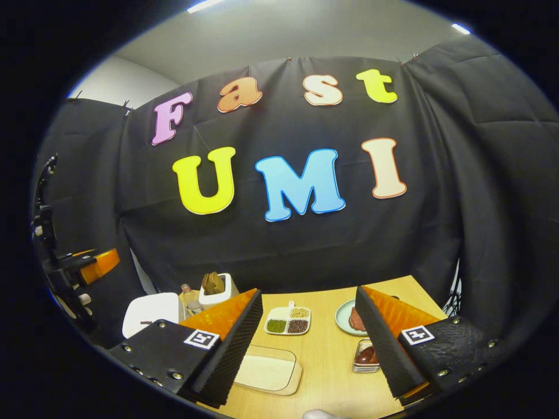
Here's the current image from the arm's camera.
- the point at 198,269/the chopstick holder seen at 218,292 farther from lens: The point at 198,269.
- closer: the bottle seen at 188,298 or the point at 151,218: The bottle seen at 188,298.
- the chopstick holder seen at 218,292 / the bottle seen at 188,298 distance: 11.8 cm.
- the point at 337,93 distance from lens: 72.8 cm.
- viewer distance to the point at 335,72: 71.2 cm.
- depth of the point at 233,182: 81.7 cm.
- the point at 219,298 distance from lens: 53.4 cm.
- the point at 260,167 distance from lens: 79.7 cm.
